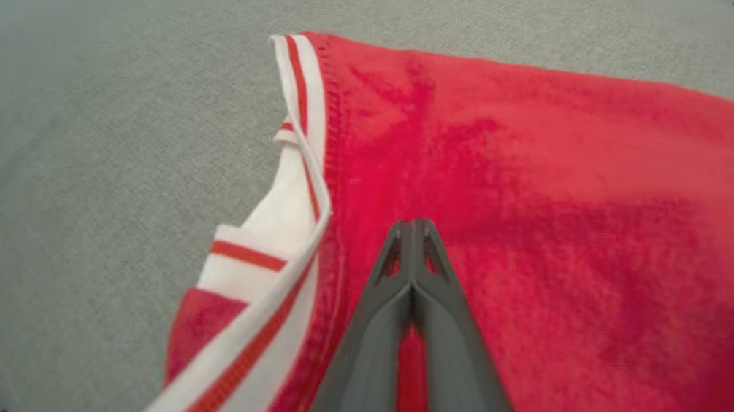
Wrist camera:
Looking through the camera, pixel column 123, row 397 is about 124mm away.
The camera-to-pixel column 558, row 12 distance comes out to 218mm.
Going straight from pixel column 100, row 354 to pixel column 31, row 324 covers 42mm.
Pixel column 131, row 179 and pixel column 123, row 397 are 100mm apart.
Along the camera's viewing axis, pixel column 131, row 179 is 179mm out.
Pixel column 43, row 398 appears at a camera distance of 132mm.
